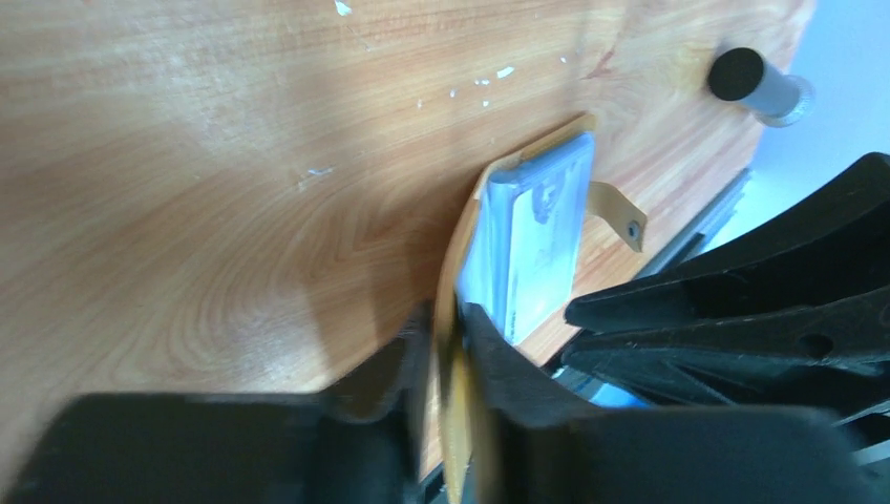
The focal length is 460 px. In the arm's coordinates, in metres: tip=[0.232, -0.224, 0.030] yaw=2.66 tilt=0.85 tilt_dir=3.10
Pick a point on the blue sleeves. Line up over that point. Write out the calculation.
Blue sleeves: at (535, 236)
Going straight down, the gripper lands at: (398, 278)
Error right in the image ≈ 0.064 m
Error up in the image ≈ -0.002 m
Image right, in the arm's axes = (cos(yaw), sin(yaw)) = (cos(2.66), sin(2.66)) = (-0.886, 0.463)
Image up, in the arm's axes = (-sin(yaw), cos(yaw)) = (-0.463, -0.886)
Move = error right × image right + error up × image up = 0.064 × (-0.886, 0.463) + (-0.002) × (-0.463, -0.886) = (-0.056, 0.031) m
Target = tip + move = (0.232, -0.224) + (-0.056, 0.031) = (0.176, -0.193) m
Distance to move = √((-0.056)² + 0.031²) = 0.064 m
Lined up before moving (within 0.02 m)? 0.064 ≥ 0.02, so no
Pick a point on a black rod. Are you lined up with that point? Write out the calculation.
Black rod: at (751, 84)
Going straight down, the gripper lands at: (398, 278)
Error right in the image ≈ 0.297 m
Error up in the image ≈ 0.031 m
Image right, in the arm's axes = (cos(yaw), sin(yaw)) = (cos(2.66), sin(2.66)) = (-0.886, 0.463)
Image up, in the arm's axes = (-sin(yaw), cos(yaw)) = (-0.463, -0.886)
Move = error right × image right + error up × image up = 0.297 × (-0.886, 0.463) + 0.031 × (-0.463, -0.886) = (-0.277, 0.110) m
Target = tip + move = (0.232, -0.224) + (-0.277, 0.110) = (-0.045, -0.114) m
Distance to move = √((-0.277)² + 0.110²) = 0.298 m
Lined up (within 0.02 m)? 0.298 ≥ 0.02, so no
